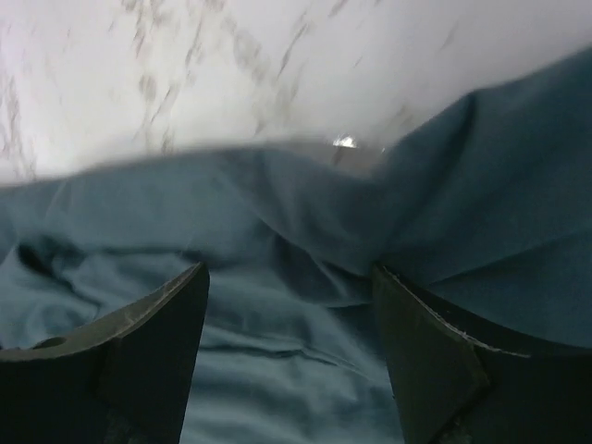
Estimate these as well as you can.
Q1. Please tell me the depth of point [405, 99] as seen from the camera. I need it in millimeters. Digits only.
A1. 128

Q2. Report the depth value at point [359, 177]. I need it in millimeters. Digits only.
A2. 140

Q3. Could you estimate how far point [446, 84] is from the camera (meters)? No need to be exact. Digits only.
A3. 0.12

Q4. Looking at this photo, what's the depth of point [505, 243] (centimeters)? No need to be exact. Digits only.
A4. 12

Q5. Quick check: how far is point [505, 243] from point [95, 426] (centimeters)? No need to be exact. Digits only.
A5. 12

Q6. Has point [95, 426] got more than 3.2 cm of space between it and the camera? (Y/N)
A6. Y

